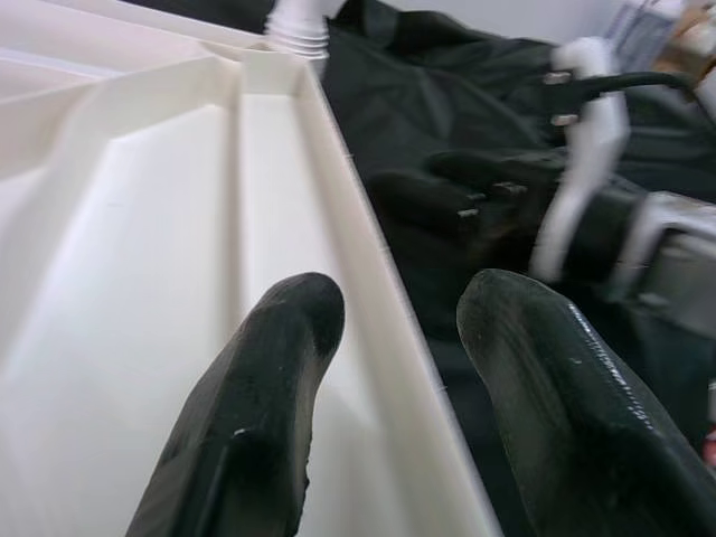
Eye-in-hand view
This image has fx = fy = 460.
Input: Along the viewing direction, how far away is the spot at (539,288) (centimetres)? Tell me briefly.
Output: The depth of the spot at (539,288) is 8.2 cm.
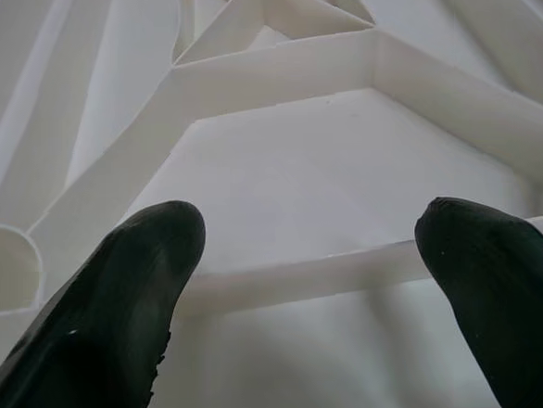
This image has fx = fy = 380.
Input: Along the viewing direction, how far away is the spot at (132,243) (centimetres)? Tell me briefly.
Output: The depth of the spot at (132,243) is 7.1 cm.
